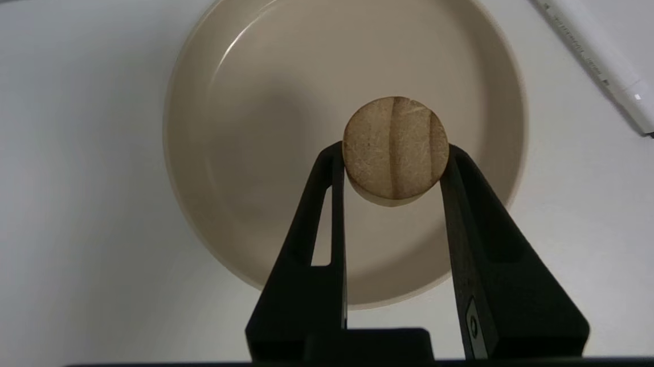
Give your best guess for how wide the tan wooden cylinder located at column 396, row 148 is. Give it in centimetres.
3.1 centimetres
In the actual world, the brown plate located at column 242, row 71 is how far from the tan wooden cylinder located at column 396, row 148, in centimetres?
17.3 centimetres
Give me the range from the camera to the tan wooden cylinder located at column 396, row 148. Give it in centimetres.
10.7 centimetres
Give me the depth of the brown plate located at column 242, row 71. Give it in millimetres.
245 millimetres
